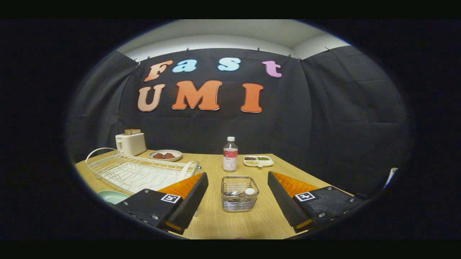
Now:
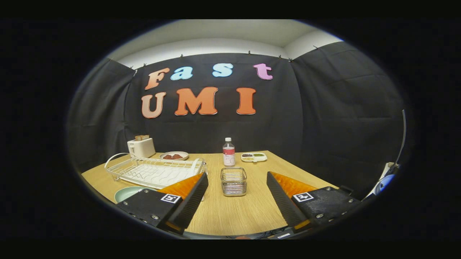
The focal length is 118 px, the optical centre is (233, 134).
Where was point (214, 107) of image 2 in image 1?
[216, 102]
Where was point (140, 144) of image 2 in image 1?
[128, 138]
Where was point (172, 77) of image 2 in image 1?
[174, 70]
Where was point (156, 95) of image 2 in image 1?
[155, 87]
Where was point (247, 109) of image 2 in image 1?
[253, 106]
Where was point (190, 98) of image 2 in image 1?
[191, 92]
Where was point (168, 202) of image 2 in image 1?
on the gripper
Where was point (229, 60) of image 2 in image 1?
[237, 55]
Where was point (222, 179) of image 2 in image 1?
[222, 188]
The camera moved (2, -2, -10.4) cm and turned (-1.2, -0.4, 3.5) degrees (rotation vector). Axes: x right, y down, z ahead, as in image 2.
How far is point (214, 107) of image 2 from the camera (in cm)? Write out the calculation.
In image 1: (216, 102)
Lens distortion: too large to triangulate
Estimated depth ≈ 88.1 cm
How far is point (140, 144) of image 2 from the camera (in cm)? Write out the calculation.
In image 1: (128, 138)
Lens distortion: too large to triangulate
Estimated depth ≈ 56.2 cm
